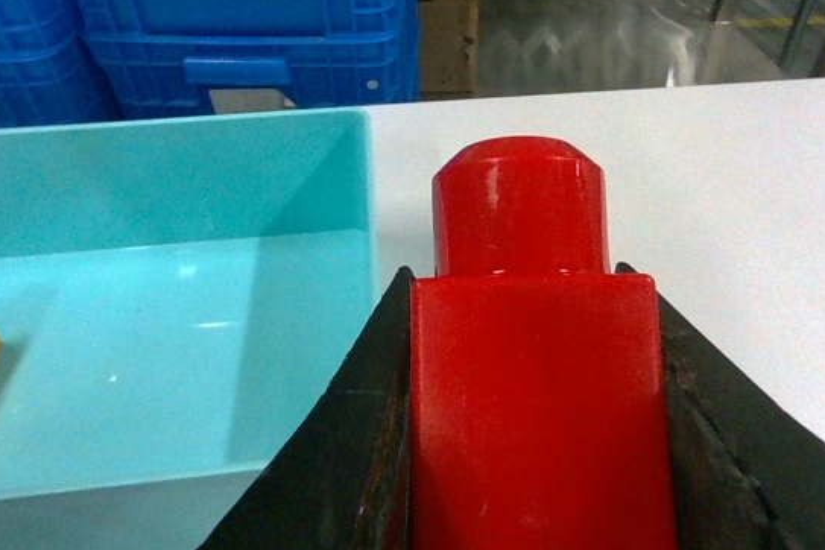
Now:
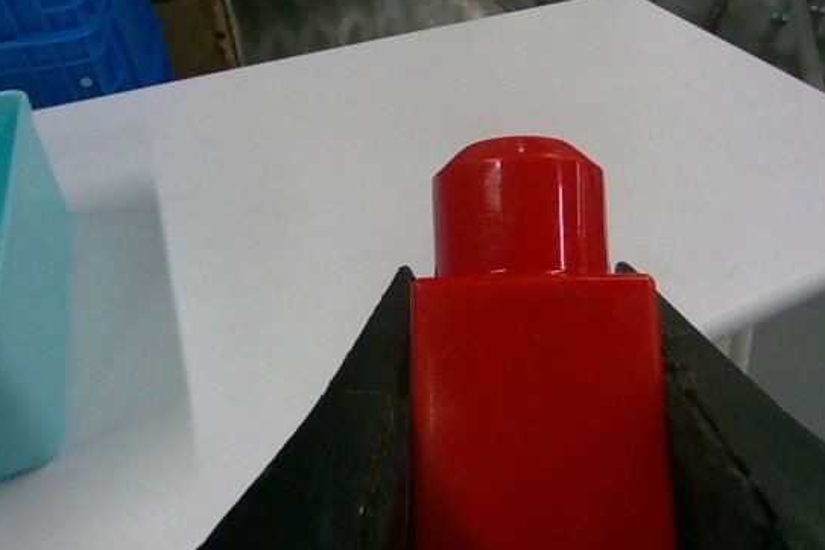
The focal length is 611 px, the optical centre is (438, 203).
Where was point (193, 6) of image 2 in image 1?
[451, 10]
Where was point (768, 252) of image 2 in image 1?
out of view
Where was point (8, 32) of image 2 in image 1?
[319, 27]
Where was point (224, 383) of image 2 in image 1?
hidden
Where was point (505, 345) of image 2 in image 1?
moved
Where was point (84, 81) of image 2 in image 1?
[370, 83]
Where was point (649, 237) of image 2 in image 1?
out of view
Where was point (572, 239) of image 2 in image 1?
moved
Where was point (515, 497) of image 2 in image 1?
moved
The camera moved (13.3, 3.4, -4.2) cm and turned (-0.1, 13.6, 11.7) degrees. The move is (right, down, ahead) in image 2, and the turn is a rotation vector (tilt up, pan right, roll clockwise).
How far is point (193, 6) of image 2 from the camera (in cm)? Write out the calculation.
Match in image 1: (451, 10)
Lens distortion: small
Corrected for the turn = (451, 10) rotated by (0.1, -13.6, -11.7) degrees = (263, 19)
Disparity in x = 263 - 193 = 70 px
Pixels from centre = 263 - 438 = -175 px
Depth = (focal length * move right - pixels from centre * move ahead) / disparity = (611 * 13.3 - (-175) * (-4.2)) / 70 = (8126.3 - 735) / 70 = 7391.3 / 70 = 105.6 cm
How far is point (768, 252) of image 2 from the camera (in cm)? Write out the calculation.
Match in image 1: out of view, so can't triangulate
Estimated depth ≈ 45.0 cm
